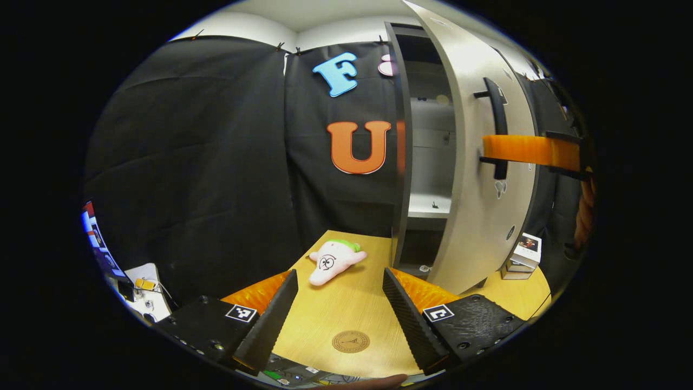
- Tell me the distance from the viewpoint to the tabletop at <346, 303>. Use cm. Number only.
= 38.4
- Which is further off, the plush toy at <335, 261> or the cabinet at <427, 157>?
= cabinet
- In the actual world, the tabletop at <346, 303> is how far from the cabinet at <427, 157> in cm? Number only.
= 60.6
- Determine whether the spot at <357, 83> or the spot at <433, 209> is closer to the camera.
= spot at <433, 209>
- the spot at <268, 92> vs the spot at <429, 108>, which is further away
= spot at <268, 92>
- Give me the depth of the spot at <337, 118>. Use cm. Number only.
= 80.7
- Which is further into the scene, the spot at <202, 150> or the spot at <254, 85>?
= spot at <254, 85>
